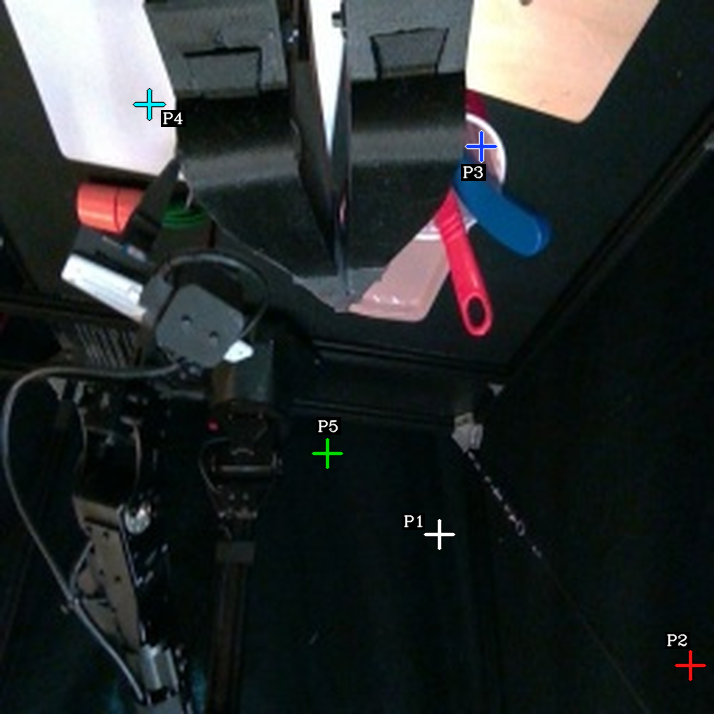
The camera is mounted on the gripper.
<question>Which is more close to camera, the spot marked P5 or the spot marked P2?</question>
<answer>It's the spot marked P2.</answer>
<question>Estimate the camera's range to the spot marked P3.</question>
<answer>Looks like 12.5 in.</answer>
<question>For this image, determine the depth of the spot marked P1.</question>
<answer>32.7 in or so.</answer>
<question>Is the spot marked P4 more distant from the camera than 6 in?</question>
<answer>Yes.</answer>
